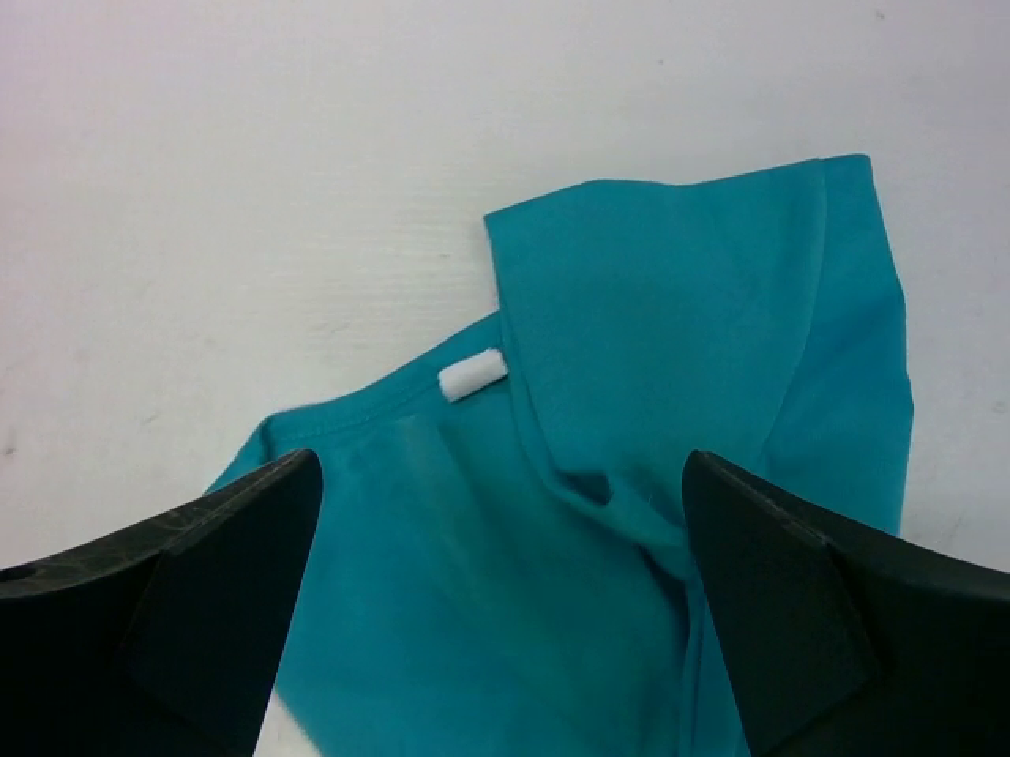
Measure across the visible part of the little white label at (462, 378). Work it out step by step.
Actual size ≈ 2.8 cm
Edges: (440, 390), (503, 358)
Size in pixels = √((503 − 440)² + (390 − 358)²) = 71 px
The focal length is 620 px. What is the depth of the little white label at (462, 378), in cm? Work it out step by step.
Distance from the camera = focal length × actual size ÷ size in pixels = 620 × 2.8 ÷ 71 = 24.5 cm
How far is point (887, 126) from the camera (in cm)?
26.1
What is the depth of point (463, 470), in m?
0.23
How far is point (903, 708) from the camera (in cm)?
6.6
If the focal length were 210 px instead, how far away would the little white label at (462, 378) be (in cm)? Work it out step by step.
Distance from the camera = focal length × actual size ÷ size in pixels = 210 × 2.8 ÷ 71 = 8.3 cm
